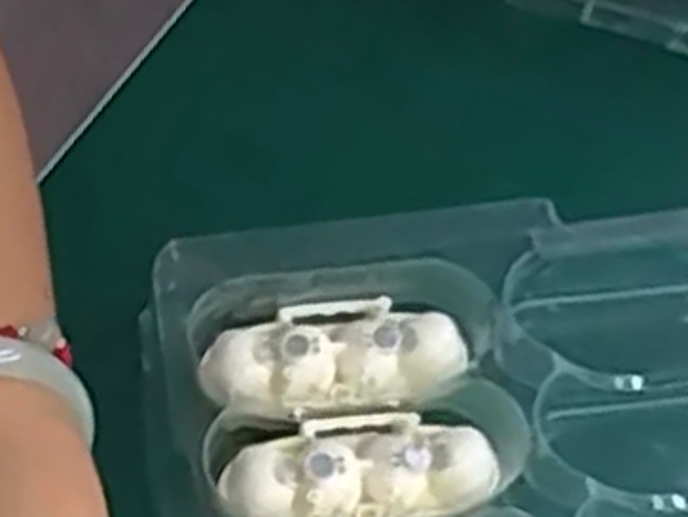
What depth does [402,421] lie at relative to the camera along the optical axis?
0.293 metres

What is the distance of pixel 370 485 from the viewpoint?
285mm

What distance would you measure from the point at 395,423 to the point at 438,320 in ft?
0.096

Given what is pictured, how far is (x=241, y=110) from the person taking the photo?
20.08 inches

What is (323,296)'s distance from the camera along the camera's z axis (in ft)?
1.019

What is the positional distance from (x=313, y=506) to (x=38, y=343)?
0.240 ft

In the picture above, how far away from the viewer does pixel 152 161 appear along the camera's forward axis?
1.778 feet

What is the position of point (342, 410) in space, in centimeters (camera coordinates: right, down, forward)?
(-0.1, 3.7, 29.8)

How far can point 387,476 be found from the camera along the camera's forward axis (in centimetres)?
28.4

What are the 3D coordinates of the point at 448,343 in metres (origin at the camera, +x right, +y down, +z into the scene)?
(0.025, 0.021, 0.306)

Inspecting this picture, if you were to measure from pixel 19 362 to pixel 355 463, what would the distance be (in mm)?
86

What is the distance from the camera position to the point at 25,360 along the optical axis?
241 mm

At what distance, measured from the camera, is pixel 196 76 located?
50.8 centimetres

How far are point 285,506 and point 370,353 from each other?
44mm

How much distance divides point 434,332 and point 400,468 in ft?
0.123

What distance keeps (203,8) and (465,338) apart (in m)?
0.221

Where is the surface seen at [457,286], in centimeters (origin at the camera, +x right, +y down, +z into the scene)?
(2.7, 0.7, 30.5)

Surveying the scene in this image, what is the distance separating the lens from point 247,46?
486 mm
